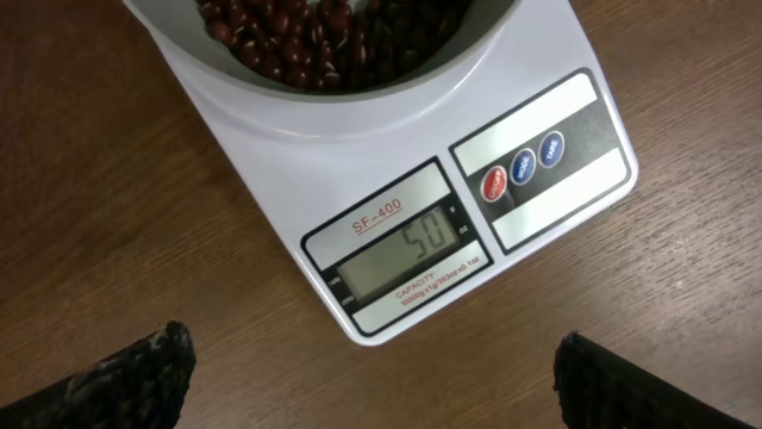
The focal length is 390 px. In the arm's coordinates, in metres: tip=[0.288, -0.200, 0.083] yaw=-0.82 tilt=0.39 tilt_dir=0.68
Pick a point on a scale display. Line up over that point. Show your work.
Scale display: at (422, 240)
Spot straight below the gripper: (373, 281)
Gap right in the image ~ 0.021 m
Gap up in the image ~ 0.018 m
Image right, in the arm's axes = (cos(yaw), sin(yaw)) = (cos(-0.82), sin(-0.82)) = (0.682, -0.731)
Image up, in the arm's axes = (-sin(yaw), cos(yaw)) = (0.731, 0.682)
Move = gap right * image right + gap up * image up = 0.021 * (0.682, -0.731) + 0.018 * (0.731, 0.682) = (0.027, -0.003) m
Goal = tip + move = (0.288, -0.200) + (0.027, -0.003) = (0.315, -0.203) m
Length of the move = sqrt(0.027**2 + (-0.003)**2) = 0.027 m
Already lined up (within 0.02 m)? 0.027 >= 0.02, so no
